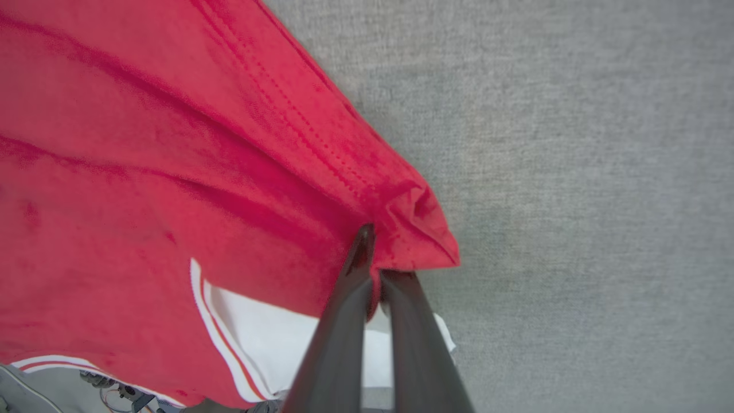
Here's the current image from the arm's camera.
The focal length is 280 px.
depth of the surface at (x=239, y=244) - 11.5 cm
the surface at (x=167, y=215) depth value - 11.4 cm
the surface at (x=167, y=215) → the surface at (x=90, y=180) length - 3.8 cm
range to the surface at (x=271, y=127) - 9.5 cm
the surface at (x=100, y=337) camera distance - 14.4 cm
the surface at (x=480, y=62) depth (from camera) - 8.9 cm
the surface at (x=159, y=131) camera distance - 10.2 cm
